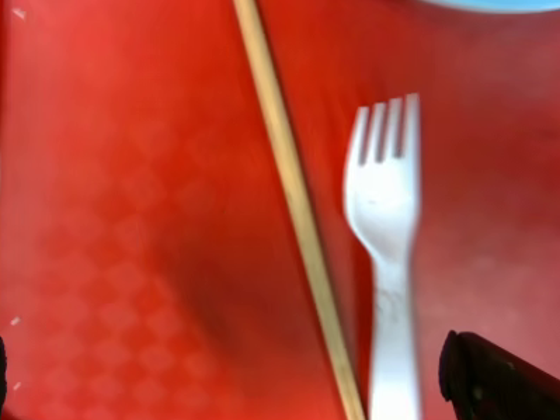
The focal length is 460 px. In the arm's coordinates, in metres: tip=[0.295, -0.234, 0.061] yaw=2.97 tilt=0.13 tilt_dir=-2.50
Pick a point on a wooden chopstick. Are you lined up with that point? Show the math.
Wooden chopstick: at (285, 183)
Going straight down, the gripper lands at: (207, 222)
Error right in the picture ≈ 0.027 m
Error up in the picture ≈ 0.016 m
Picture right, in the arm's axes = (cos(yaw), sin(yaw)) = (cos(2.97), sin(2.97)) = (-0.985, 0.171)
Picture up, in the arm's axes = (-sin(yaw), cos(yaw)) = (-0.171, -0.985)
Move = error right × picture right + error up × picture up = 0.027 × (-0.985, 0.171) + 0.016 × (-0.171, -0.985) = (-0.029, -0.011) m
Goal = tip + move = (0.295, -0.234) + (-0.029, -0.011) = (0.266, -0.245) m
Distance to move = √((-0.029)² + (-0.011)²) = 0.031 m
Lined up (within 0.02 m)? 0.031 ≥ 0.02, so no
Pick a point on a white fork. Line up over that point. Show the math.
White fork: at (388, 253)
Going straight down, the gripper lands at: (207, 222)
Error right in the picture ≈ 0.066 m
Error up in the picture ≈ -0.011 m
Picture right, in the arm's axes = (cos(yaw), sin(yaw)) = (cos(2.97), sin(2.97)) = (-0.985, 0.171)
Picture up, in the arm's axes = (-sin(yaw), cos(yaw)) = (-0.171, -0.985)
Move = error right × picture right + error up × picture up = 0.066 × (-0.985, 0.171) + (-0.011) × (-0.171, -0.985) = (-0.063, 0.022) m
Goal = tip + move = (0.295, -0.234) + (-0.063, 0.022) = (0.232, -0.212) m
Distance to move = √((-0.063)² + 0.022²) = 0.067 m
Already lined up (within 0.02 m)? 0.067 ≥ 0.02, so no
